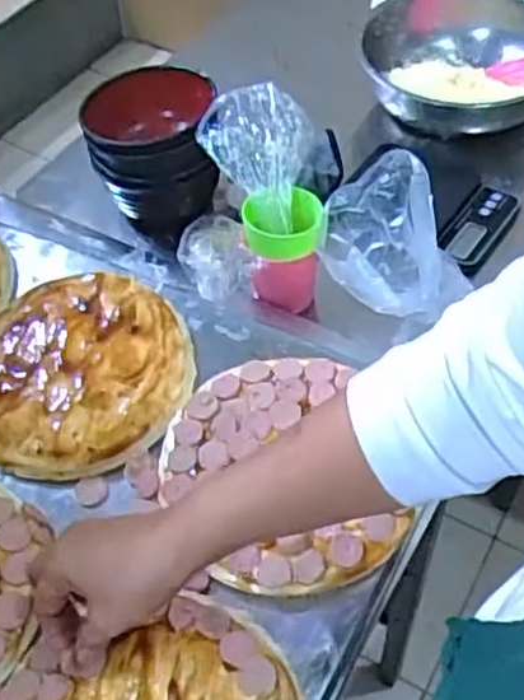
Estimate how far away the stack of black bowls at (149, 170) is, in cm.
88.5
